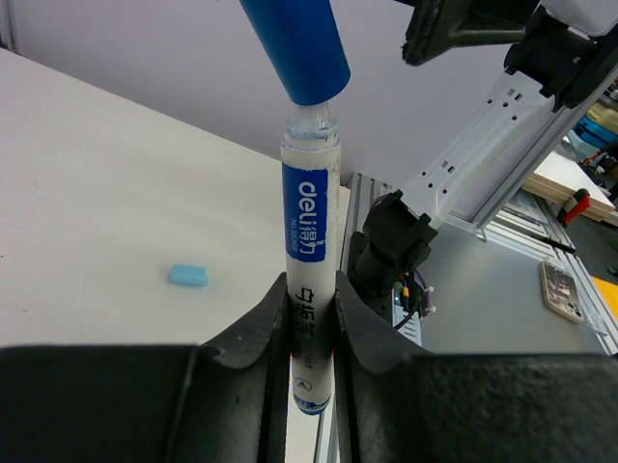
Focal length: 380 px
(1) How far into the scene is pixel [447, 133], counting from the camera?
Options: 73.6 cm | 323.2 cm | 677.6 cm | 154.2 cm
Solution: 73.6 cm
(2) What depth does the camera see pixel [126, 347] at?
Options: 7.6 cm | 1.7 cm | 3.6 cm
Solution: 3.6 cm
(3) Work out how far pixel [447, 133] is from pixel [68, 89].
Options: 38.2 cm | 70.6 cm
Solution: 70.6 cm
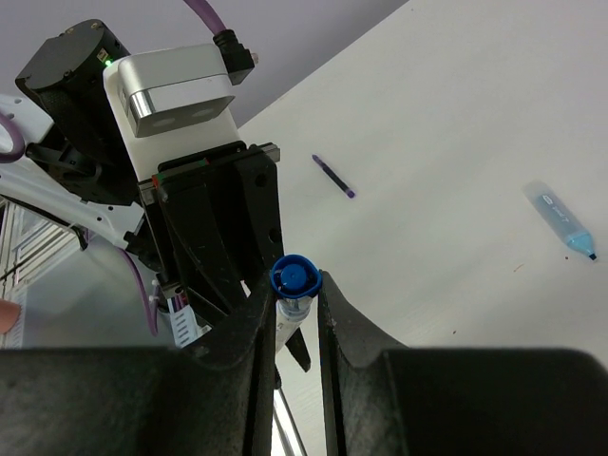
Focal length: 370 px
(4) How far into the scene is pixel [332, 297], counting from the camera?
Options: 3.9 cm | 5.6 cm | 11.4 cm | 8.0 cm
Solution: 11.4 cm
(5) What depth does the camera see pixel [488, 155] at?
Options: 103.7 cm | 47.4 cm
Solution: 47.4 cm
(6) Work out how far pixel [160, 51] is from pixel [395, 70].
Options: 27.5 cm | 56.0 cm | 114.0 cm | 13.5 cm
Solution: 56.0 cm
